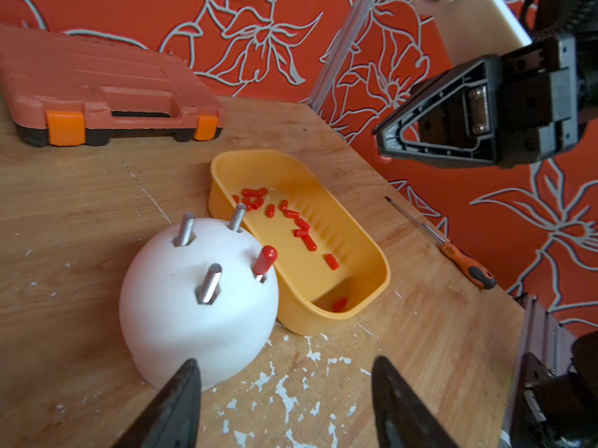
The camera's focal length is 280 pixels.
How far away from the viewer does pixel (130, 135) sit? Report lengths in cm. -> ~38.0 cm
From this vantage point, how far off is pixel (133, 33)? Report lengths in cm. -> ~44.9 cm
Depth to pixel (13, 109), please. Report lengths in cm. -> ~27.1 cm
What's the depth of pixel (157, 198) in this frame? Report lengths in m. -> ~0.339 m
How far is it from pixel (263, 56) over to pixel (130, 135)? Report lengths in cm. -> ~41.1 cm
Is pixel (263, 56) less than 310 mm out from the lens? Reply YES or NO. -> NO
